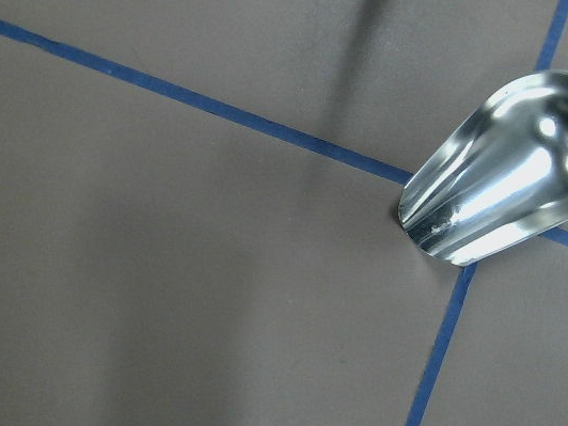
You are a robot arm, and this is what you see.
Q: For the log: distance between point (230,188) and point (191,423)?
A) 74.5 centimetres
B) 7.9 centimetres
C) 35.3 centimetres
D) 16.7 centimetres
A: D
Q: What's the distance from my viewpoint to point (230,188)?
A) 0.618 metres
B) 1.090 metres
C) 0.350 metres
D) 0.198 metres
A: C
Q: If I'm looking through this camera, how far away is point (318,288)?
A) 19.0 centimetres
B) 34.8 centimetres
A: B
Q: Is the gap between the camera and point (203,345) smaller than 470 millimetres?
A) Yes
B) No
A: A
